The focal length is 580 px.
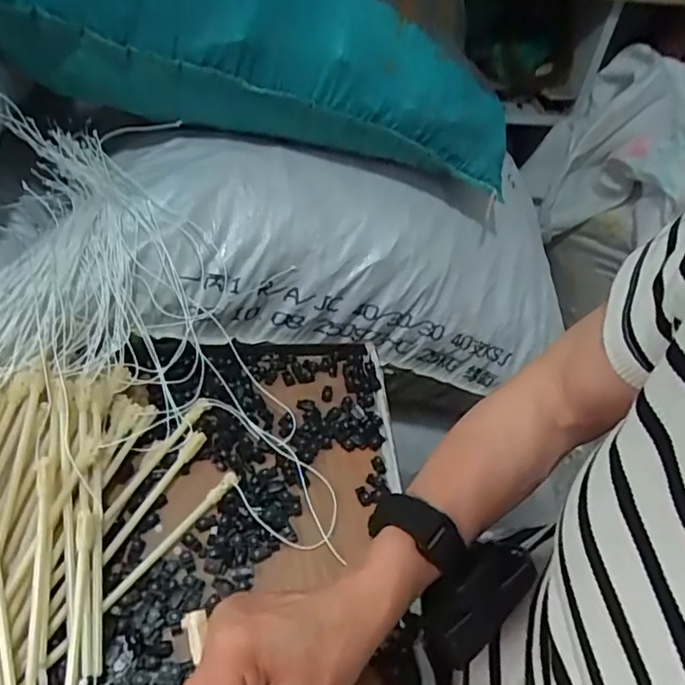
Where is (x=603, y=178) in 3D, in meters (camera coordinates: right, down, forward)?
(0.555, -0.349, 1.241)

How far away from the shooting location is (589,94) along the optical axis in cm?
131.0

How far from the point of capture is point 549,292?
747mm

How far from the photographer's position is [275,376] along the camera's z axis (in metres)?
0.520

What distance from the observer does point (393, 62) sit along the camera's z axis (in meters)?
0.546

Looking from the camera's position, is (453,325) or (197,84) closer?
(197,84)

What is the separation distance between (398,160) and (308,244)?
13.4 centimetres

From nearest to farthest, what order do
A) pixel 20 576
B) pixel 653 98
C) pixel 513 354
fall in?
pixel 20 576
pixel 513 354
pixel 653 98

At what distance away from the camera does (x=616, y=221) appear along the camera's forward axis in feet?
4.120

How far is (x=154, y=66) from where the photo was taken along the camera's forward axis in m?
0.521

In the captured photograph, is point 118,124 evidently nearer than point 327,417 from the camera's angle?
No

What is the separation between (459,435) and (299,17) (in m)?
0.350

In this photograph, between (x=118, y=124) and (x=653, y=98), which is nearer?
(x=118, y=124)

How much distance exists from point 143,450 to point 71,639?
0.453ft

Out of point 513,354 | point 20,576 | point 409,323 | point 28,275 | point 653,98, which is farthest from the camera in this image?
point 653,98

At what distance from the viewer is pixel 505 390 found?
15.39 inches

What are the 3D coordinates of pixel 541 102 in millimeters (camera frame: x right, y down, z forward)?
(495, -597, 1454)

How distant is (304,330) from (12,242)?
0.290m

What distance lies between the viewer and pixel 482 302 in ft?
2.218

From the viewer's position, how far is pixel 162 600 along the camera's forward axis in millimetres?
385

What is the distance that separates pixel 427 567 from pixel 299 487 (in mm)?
149

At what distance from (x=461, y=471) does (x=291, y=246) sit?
29.7 centimetres

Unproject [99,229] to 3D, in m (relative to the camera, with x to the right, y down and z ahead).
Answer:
(-0.209, -0.097, 0.501)
